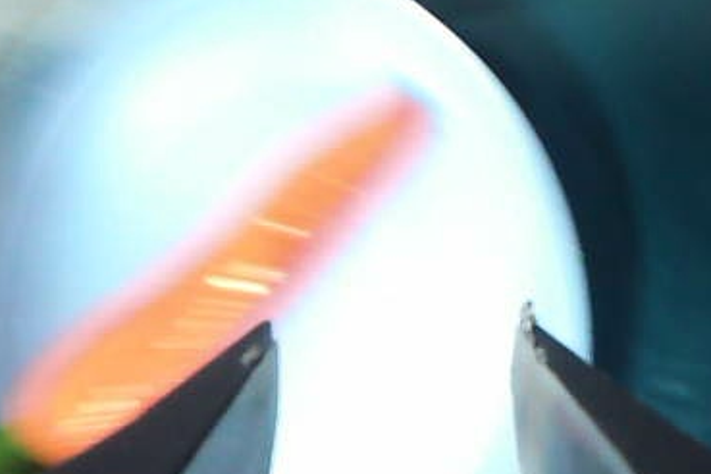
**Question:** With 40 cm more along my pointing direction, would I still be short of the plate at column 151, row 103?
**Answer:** No.

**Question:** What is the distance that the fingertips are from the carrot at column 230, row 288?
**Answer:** Approximately 11.8 cm.

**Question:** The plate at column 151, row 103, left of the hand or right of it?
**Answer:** Left.

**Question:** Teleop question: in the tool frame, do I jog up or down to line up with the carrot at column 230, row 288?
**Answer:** Down.

